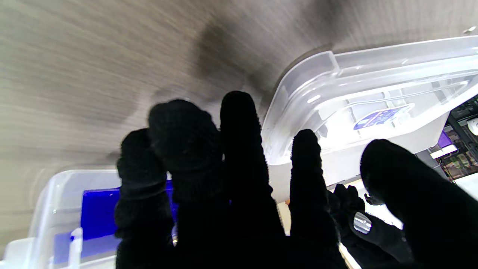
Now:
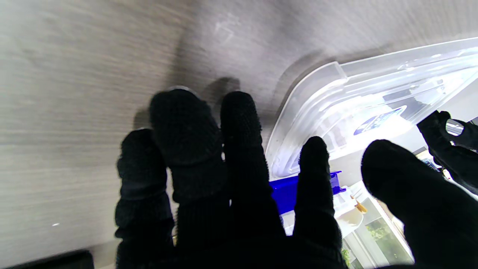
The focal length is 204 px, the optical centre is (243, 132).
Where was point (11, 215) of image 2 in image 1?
out of view
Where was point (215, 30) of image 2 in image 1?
out of view
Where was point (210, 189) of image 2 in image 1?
on the gripper
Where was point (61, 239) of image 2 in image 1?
out of view
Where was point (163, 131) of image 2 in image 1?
on the gripper
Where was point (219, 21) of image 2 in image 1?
out of view
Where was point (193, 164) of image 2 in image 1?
on the gripper
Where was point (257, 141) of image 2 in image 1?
on the gripper
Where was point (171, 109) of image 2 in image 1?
on the gripper
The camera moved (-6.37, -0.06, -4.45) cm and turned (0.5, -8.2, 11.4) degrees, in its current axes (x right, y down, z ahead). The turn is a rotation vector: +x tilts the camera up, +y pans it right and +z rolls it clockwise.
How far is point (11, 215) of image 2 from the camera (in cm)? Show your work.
Match in image 1: out of view, so can't triangulate
Depth ~ 11.4 cm
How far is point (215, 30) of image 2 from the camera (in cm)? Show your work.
Match in image 1: out of view, so can't triangulate
Depth ~ 7.0 cm
